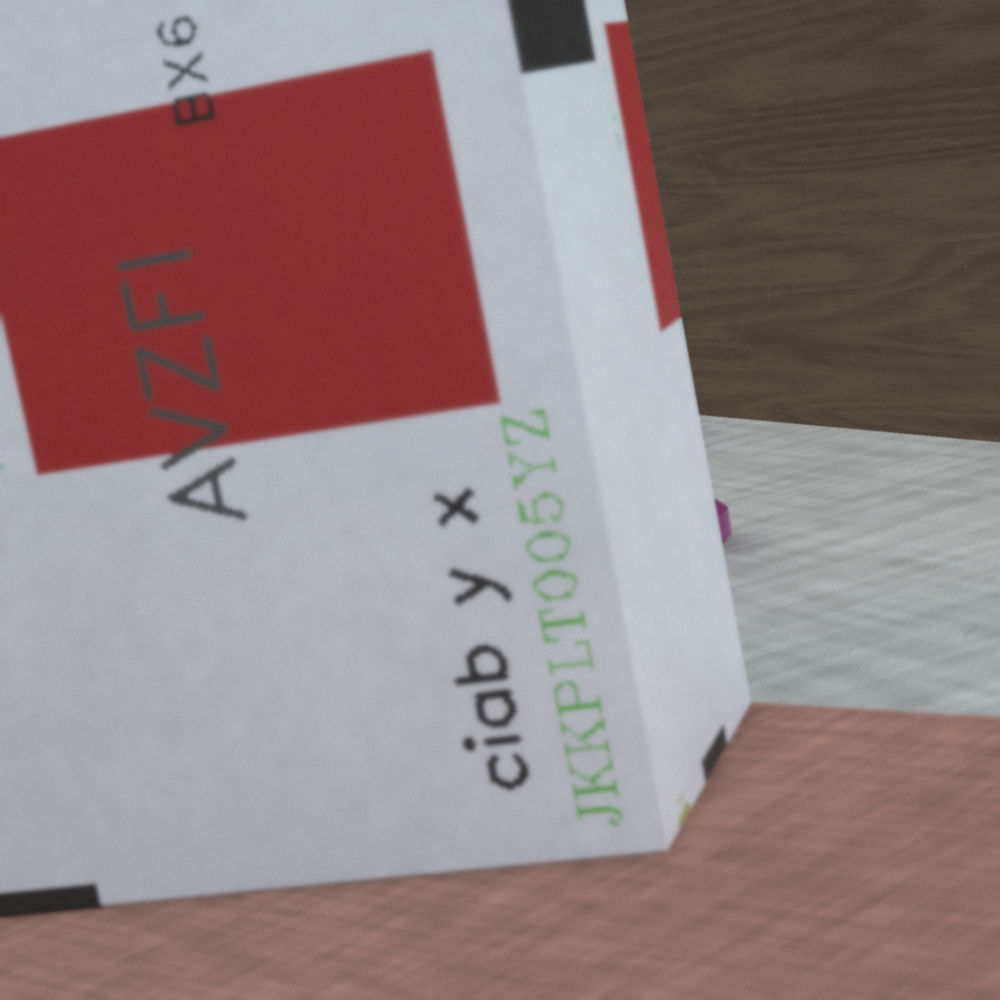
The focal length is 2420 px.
Is the spot at 515,656 at less than 0.43 m from the camera? (yes/no)
Answer: yes
Is the spot at 830,510 at less than 1 m from the camera? (yes/no)
Answer: yes
Is the spot at 41,580 at less than 0.23 m from the camera? (yes/no)
Answer: no
Is the spot at 534,431 at less than 0.17 m from the camera? (yes/no)
Answer: no
Is the spot at 390,554 at less than 0.14 m from the camera? (yes/no)
Answer: no
